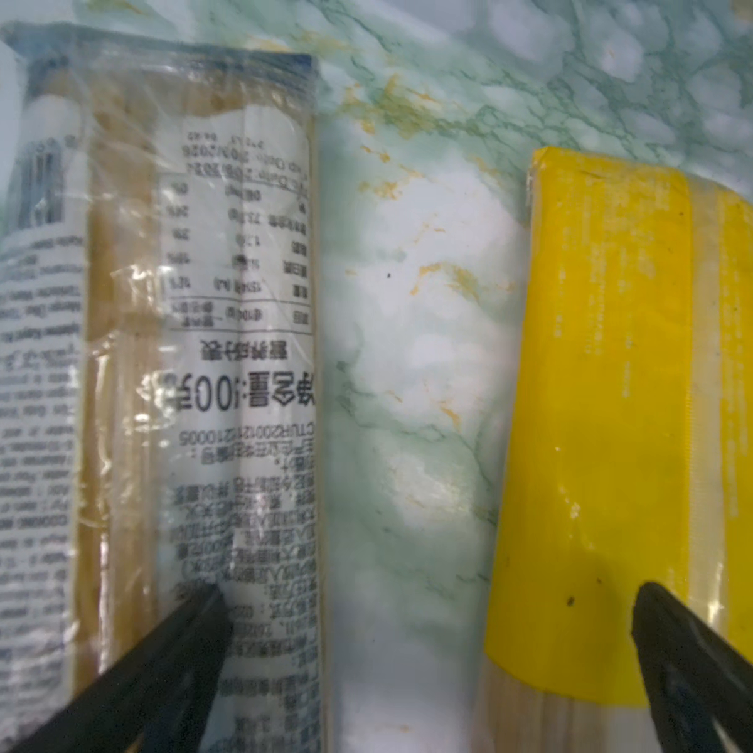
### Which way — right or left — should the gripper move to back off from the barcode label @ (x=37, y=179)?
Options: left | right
right

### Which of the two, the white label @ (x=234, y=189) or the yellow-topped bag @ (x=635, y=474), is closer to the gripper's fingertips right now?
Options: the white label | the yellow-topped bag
the yellow-topped bag

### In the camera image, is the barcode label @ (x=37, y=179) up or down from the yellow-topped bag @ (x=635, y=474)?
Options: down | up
up

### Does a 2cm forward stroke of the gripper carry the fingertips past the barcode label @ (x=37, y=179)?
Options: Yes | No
No

